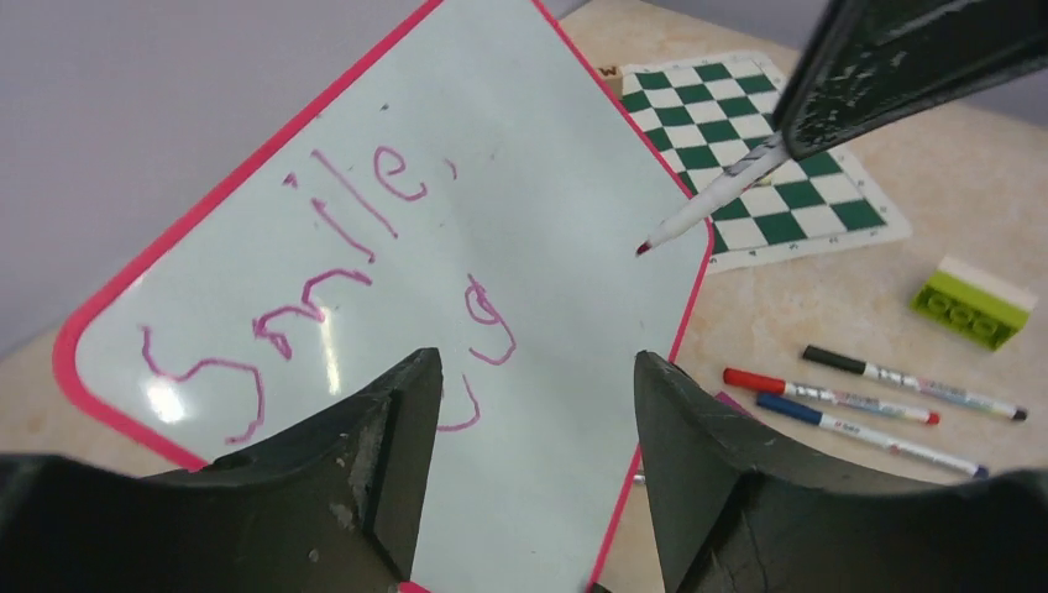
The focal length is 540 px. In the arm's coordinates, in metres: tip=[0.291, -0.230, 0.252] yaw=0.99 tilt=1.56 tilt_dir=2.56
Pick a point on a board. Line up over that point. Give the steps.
Board: at (434, 216)
Going straight down, the gripper lands at: (582, 554)
Offset right in the picture ≈ -0.062 m
Offset up in the picture ≈ 0.135 m
Picture right, in the arm's axes = (cos(yaw), sin(yaw)) = (cos(0.99), sin(0.99)) = (0.549, 0.836)
Picture up, in the arm's axes = (-sin(yaw), cos(yaw)) = (-0.836, 0.549)
Move = offset right × picture right + offset up × picture up = -0.062 × (0.549, 0.836) + 0.135 × (-0.836, 0.549) = (-0.147, 0.022) m
Goal = tip + move = (0.291, -0.230) + (-0.147, 0.022) = (0.144, -0.208) m
Length of the move = √((-0.147)² + 0.022²) = 0.149 m
Lined up to begin with (within 0.02 m)? 0.149 ≥ 0.02, so no
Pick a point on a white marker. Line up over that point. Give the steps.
White marker: at (769, 155)
Going straight down, the gripper lands at: (582, 554)
Offset right in the picture ≈ 0.079 m
Offset up in the picture ≈ 0.067 m
Picture right, in the arm's axes = (cos(yaw), sin(yaw)) = (cos(0.99), sin(0.99)) = (0.549, 0.836)
Picture up, in the arm's axes = (-sin(yaw), cos(yaw)) = (-0.836, 0.549)
Move = offset right × picture right + offset up × picture up = 0.079 × (0.549, 0.836) + 0.067 × (-0.836, 0.549) = (-0.013, 0.103) m
Goal = tip + move = (0.291, -0.230) + (-0.013, 0.103) = (0.278, -0.127) m
Length of the move = √((-0.013)² + 0.103²) = 0.104 m
Lined up to begin with (within 0.02 m)? 0.104 ≥ 0.02, so no
